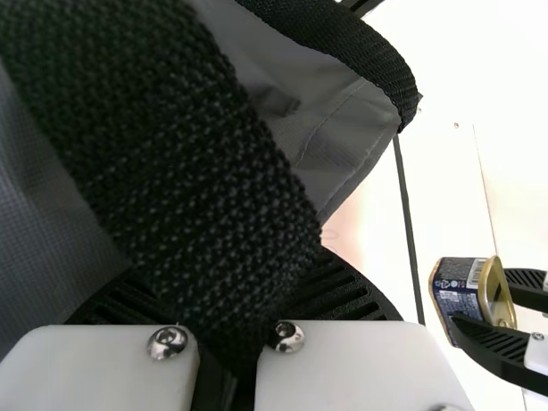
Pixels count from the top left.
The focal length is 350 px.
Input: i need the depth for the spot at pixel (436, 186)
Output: 23.2 in.
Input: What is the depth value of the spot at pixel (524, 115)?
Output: 25.9 in.
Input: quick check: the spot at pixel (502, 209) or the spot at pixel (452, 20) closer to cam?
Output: The spot at pixel (452, 20).
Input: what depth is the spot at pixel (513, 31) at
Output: 17.4 in.
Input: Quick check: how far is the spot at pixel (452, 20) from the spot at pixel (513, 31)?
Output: 3.7 in.
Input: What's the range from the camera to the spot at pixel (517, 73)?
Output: 21.4 in.
